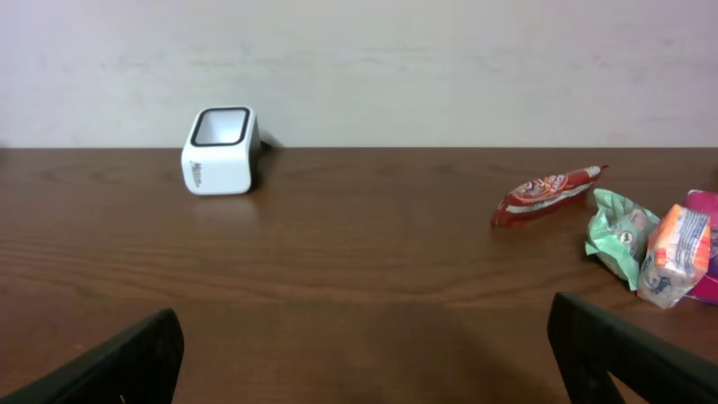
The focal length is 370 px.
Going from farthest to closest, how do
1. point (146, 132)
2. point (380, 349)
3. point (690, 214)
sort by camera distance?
point (146, 132) → point (690, 214) → point (380, 349)

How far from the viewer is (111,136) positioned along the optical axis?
0.63 m

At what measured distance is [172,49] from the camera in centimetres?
55.3

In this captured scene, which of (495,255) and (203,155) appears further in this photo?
(203,155)

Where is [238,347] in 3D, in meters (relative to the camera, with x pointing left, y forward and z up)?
(0.092, 0.285, -0.115)

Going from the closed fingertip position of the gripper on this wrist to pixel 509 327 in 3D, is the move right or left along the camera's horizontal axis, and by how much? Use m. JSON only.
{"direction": "right", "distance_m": 0.126}

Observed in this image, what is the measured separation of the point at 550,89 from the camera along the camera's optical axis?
1.819 ft

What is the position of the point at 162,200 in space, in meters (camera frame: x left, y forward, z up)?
(0.258, 0.483, 0.000)

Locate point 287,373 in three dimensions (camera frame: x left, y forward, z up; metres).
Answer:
(0.050, 0.265, -0.126)

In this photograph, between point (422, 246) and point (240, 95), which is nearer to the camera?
point (422, 246)

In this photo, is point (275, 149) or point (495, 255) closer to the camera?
point (495, 255)

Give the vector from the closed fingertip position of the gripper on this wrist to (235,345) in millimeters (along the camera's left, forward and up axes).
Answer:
(95, 192, -80)

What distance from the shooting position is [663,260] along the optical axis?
28.6 centimetres

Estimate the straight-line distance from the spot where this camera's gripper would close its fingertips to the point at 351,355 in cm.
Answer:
19.9

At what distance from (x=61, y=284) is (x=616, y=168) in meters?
0.70

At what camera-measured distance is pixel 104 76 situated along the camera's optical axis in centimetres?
58.0

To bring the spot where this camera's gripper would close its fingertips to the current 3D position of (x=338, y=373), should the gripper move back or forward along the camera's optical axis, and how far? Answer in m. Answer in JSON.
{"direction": "forward", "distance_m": 0.169}

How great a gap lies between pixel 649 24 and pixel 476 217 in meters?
0.39

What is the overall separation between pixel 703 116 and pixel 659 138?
64mm

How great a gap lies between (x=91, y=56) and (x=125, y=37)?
2.76 inches

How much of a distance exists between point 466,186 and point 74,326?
449mm

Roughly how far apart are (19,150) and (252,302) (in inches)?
24.53

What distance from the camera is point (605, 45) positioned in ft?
1.71

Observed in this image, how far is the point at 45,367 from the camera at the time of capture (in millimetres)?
273

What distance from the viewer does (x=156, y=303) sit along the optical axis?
0.33m

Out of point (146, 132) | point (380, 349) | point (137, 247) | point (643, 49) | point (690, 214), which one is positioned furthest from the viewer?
point (146, 132)

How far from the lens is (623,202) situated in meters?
0.38
